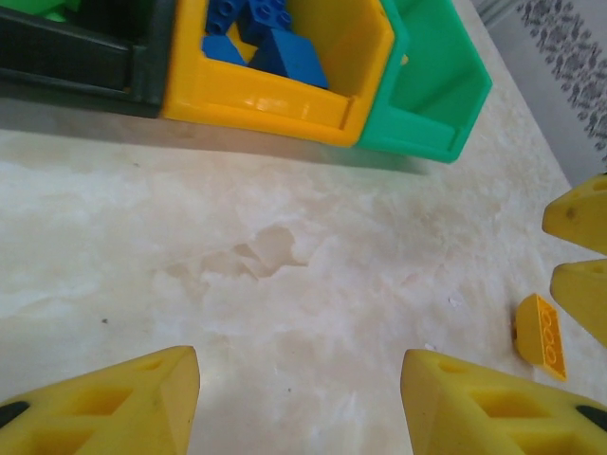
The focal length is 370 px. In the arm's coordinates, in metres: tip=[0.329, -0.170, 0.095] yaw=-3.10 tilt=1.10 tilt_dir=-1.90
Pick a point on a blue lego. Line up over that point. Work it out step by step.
Blue lego: at (285, 54)
Going straight down, the gripper lands at: (186, 395)
Gap right in the picture ≈ 0.017 m
Gap up in the picture ≈ 0.183 m
Picture right, in the arm's axes = (cos(yaw), sin(yaw)) = (cos(-3.10), sin(-3.10)) = (-0.999, -0.042)
Picture up, in the arm's axes = (-sin(yaw), cos(yaw)) = (0.042, -0.999)
Move = gap right × picture right + gap up × picture up = 0.017 × (-0.999, -0.042) + 0.183 × (0.042, -0.999) = (-0.009, -0.184) m
Goal = tip + move = (0.329, -0.170) + (-0.009, -0.184) = (0.320, -0.354) m
Length of the move = √((-0.009)² + (-0.184)²) = 0.184 m
Lined up before the move (within 0.02 m)? 0.184 ≥ 0.02, so no
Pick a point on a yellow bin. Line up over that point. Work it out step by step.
Yellow bin: at (210, 90)
Going straight down, the gripper lands at: (186, 395)
Gap right in the picture ≈ -0.025 m, ignoring height (the point only appears right of the landing spot because of the viewpoint)
Gap up in the picture ≈ 0.121 m
Picture right, in the arm's axes = (cos(yaw), sin(yaw)) = (cos(-3.10), sin(-3.10)) = (-0.999, -0.042)
Picture up, in the arm's axes = (-sin(yaw), cos(yaw)) = (0.042, -0.999)
Move = gap right × picture right + gap up × picture up = -0.025 × (-0.999, -0.042) + 0.121 × (0.042, -0.999) = (0.030, -0.120) m
Goal = tip + move = (0.329, -0.170) + (0.030, -0.120) = (0.359, -0.290) m
Length of the move = √(0.030² + (-0.120)²) = 0.124 m
Lined up before the move (within 0.02 m)? 0.124 ≥ 0.02, so no
